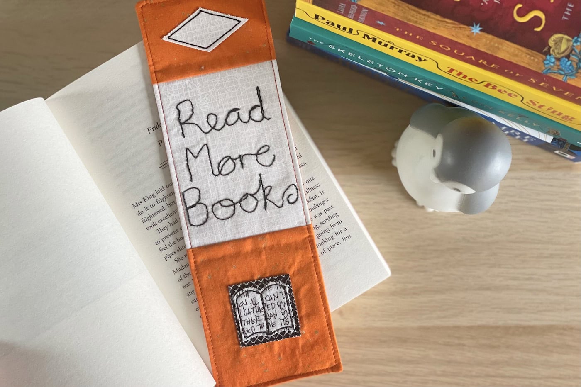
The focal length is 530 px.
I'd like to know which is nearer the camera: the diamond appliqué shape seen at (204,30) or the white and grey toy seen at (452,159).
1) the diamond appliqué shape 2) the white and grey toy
2
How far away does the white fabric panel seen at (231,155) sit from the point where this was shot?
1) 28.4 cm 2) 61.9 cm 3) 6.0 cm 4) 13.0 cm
1
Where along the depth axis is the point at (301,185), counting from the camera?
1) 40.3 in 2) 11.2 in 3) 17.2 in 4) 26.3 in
2
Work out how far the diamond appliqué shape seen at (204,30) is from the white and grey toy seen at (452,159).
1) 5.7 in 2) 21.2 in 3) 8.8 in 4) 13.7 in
1
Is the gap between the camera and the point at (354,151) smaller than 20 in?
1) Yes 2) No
1
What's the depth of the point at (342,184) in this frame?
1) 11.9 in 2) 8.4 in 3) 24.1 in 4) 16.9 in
1
